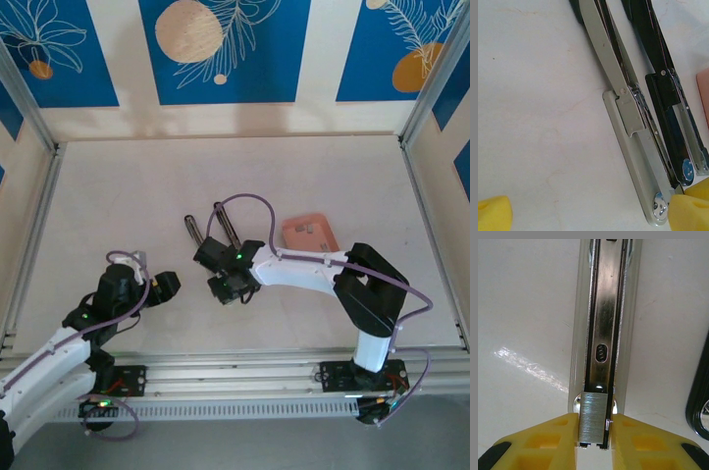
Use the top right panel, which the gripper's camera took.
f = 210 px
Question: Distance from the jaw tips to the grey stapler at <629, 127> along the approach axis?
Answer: 117 mm

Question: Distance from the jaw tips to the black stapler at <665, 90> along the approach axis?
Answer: 183 mm

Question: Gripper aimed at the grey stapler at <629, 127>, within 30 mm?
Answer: no

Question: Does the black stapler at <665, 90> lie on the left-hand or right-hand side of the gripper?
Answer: right

